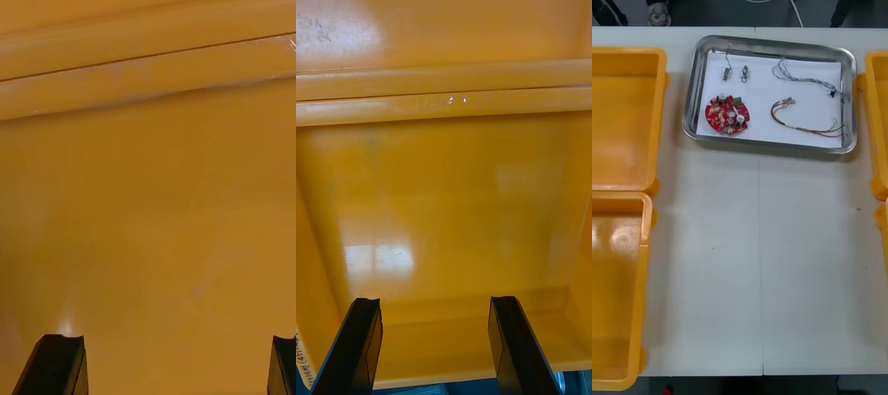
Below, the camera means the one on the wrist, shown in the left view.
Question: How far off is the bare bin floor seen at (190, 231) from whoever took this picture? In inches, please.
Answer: Roughly 10.1 in.

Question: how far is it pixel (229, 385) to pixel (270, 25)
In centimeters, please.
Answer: Roughly 25.0 cm.

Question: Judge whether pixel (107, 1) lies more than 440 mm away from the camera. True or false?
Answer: False.

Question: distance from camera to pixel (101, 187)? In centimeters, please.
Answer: Roughly 24.9 cm.

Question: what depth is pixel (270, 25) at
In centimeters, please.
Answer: Roughly 14.7 cm.

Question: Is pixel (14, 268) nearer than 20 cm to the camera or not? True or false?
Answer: False.

